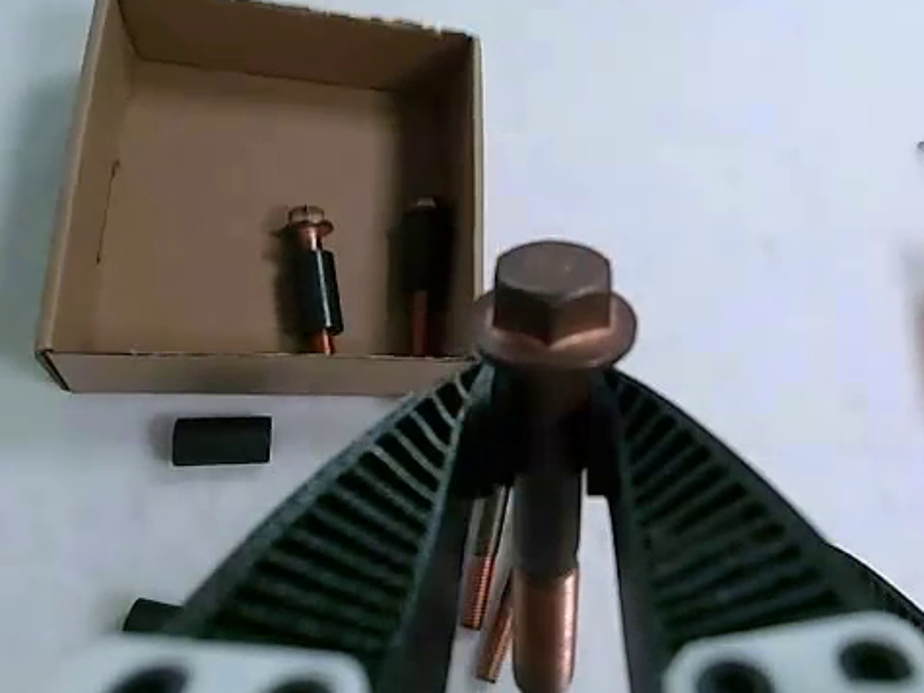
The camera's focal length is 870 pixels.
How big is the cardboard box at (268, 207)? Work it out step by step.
Real size ≈ 17.3 cm
Opposite edges: (250, 391), (288, 8)
Size in pixels = sqrt((288 - 250)^2 + (391 - 8)^2) = 385 px
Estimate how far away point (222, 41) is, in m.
0.408
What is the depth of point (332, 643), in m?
0.081
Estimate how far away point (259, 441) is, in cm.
35.0
